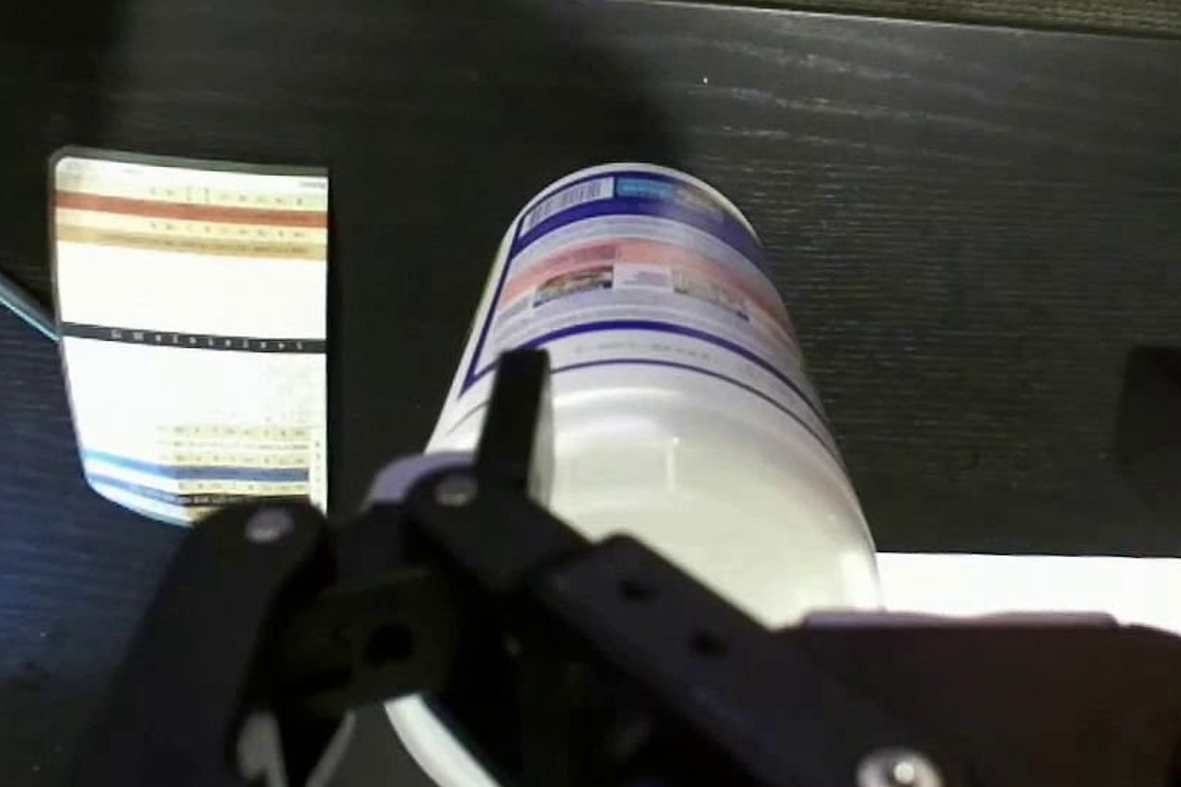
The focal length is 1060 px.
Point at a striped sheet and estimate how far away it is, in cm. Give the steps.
Location: (193, 384)
Endpoints: (61, 338), (327, 338)
Size in the image = 327 - 61 = 266 px
Actual size ≈ 10.1 cm
Distance = focal length · actual size / size in the image = 1060 · 10.1 / 266 = 40.2 cm
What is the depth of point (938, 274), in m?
0.407
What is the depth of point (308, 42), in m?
0.377
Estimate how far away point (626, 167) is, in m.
0.379
